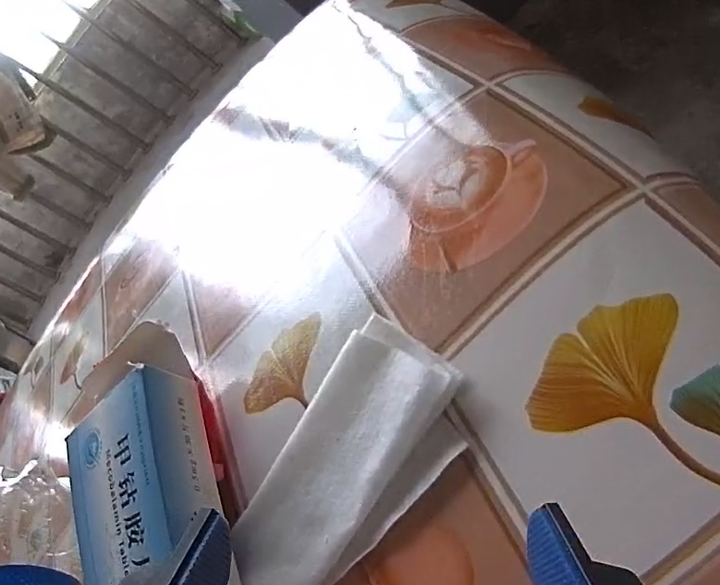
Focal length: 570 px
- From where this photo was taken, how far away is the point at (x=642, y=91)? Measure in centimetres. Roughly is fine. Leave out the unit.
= 76
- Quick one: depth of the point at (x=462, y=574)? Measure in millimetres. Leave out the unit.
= 150
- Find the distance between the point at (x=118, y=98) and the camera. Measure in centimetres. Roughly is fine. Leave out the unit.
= 209
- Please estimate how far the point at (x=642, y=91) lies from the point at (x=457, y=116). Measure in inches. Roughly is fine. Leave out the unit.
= 27
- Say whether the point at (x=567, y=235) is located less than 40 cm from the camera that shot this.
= Yes
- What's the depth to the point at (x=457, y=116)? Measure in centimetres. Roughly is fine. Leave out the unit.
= 25
